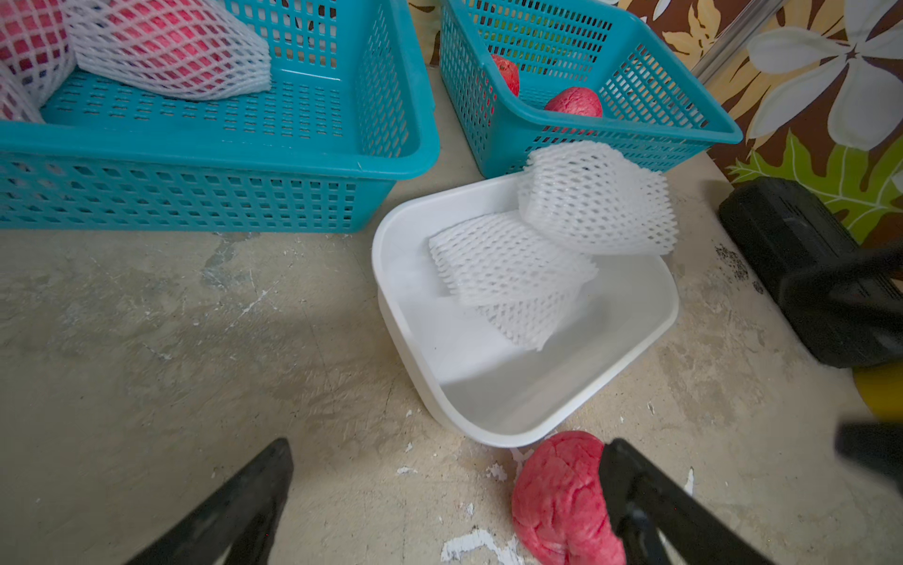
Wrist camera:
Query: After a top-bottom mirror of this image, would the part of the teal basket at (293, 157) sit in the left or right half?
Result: left
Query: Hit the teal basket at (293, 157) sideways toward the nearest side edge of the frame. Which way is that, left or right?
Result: left
